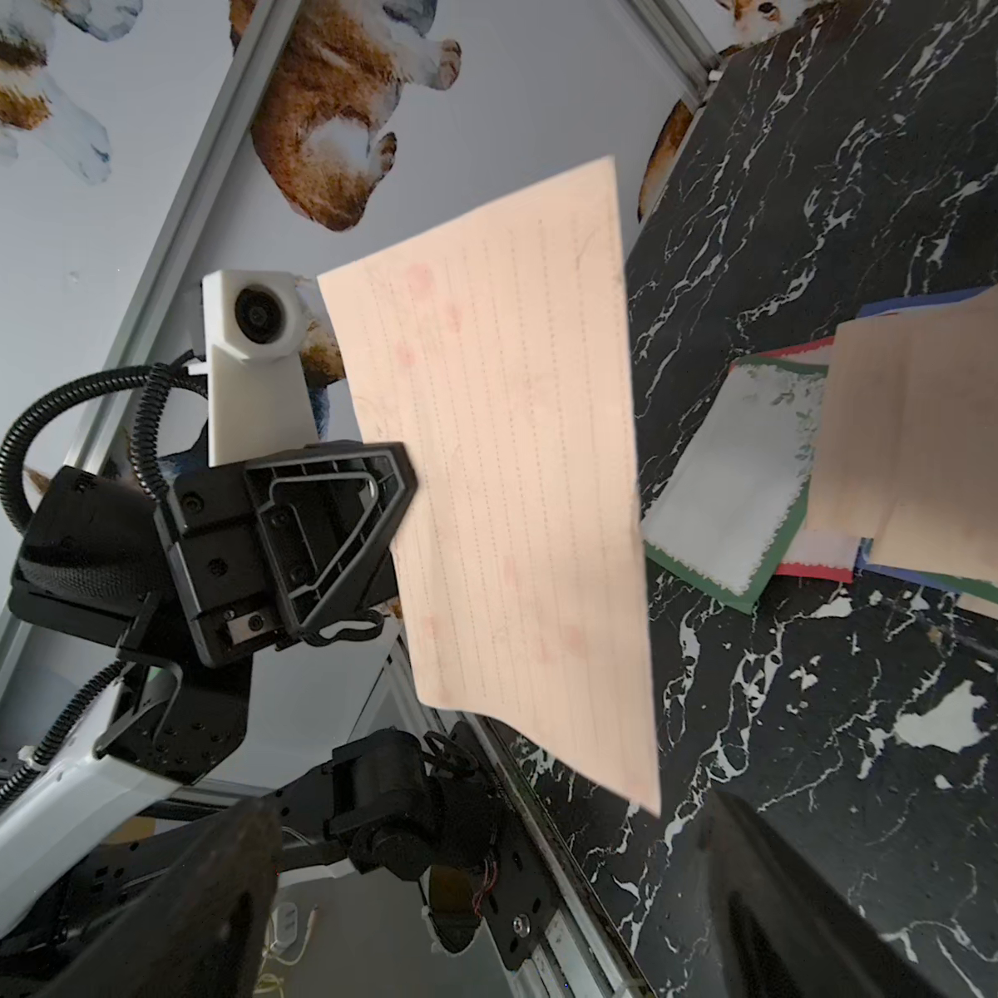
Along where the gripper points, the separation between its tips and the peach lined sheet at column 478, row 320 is 8.6 centimetres.
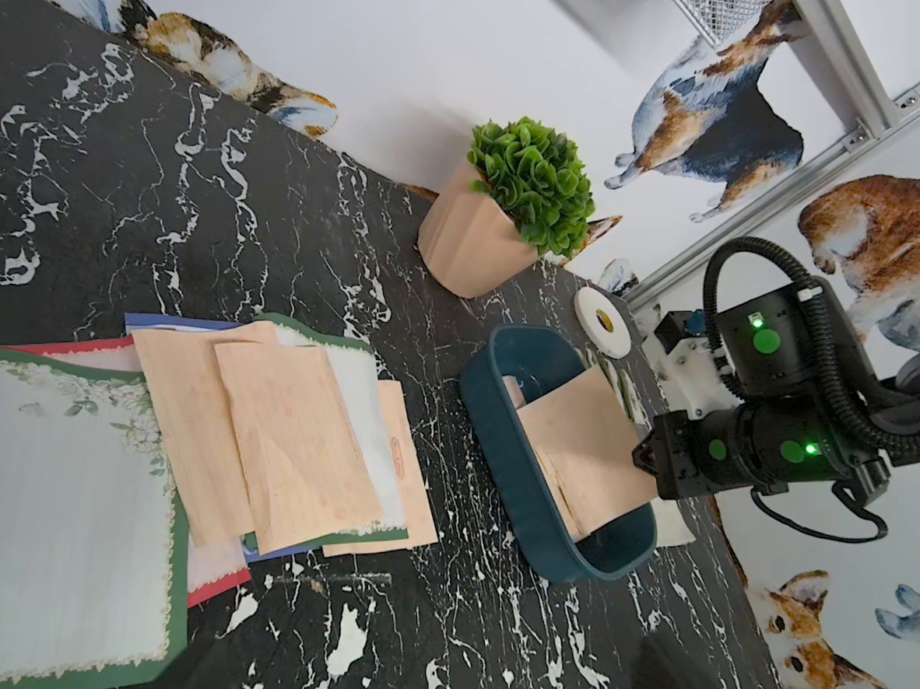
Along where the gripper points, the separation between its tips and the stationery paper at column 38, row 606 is 11.0 centimetres.
